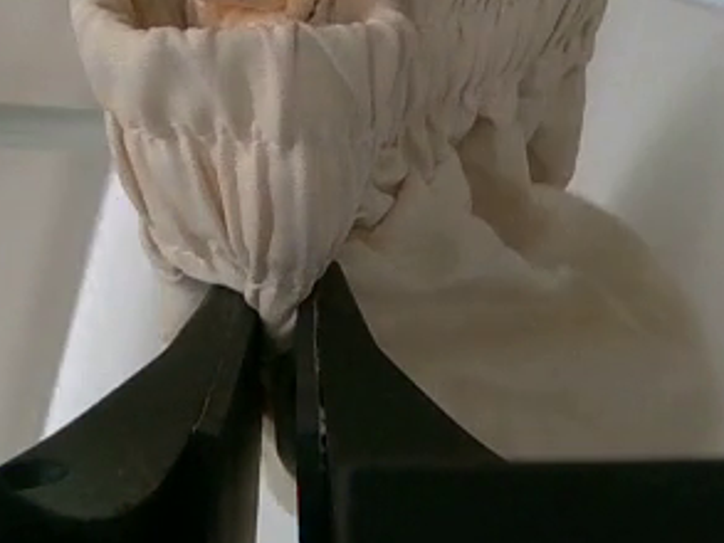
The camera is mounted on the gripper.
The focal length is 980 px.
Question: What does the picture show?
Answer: Two black gripper jaws are pinching the gathered part of a beige cloth item over a pale surface.

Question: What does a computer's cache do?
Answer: It keeps frequently used data close at hand so it can be accessed faster.

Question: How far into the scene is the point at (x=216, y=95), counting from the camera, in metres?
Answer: approx. 0.108 m

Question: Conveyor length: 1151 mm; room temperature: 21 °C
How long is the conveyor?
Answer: 1151 mm

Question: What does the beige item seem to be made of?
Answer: Woven fabric, possibly cotton

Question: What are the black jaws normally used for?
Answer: They are used to grip and hold objects.

